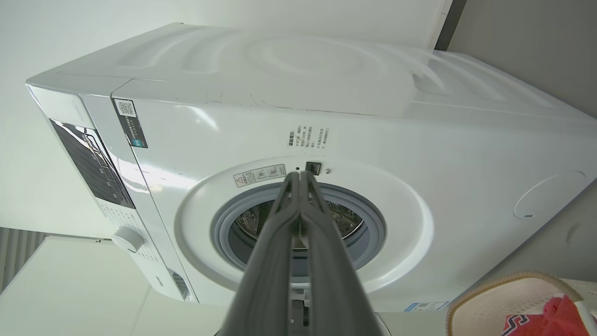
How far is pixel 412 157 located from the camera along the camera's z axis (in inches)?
11.98

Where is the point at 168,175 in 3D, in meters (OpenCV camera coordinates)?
(-0.183, 0.017, 0.326)

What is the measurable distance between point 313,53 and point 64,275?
1.61m

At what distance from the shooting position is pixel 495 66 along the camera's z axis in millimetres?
576

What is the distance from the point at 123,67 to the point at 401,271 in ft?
2.09

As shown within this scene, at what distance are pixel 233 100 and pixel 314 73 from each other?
168mm

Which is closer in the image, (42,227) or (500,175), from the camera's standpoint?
(500,175)

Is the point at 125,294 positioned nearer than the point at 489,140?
No

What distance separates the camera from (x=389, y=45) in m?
0.70

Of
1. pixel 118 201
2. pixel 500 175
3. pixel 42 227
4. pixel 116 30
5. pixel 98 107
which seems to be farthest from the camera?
pixel 42 227

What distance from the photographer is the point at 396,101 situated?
1.023ft

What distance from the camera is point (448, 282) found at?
54.5 cm

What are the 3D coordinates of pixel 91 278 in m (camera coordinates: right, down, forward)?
(-1.054, 0.591, 1.136)

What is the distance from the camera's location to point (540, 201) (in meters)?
0.37

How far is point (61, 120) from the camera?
0.930 feet

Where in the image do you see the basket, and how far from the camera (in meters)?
(494, 299), 0.415 meters

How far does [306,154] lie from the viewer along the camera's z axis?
0.986 ft

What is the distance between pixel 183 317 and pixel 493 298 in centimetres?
116.1
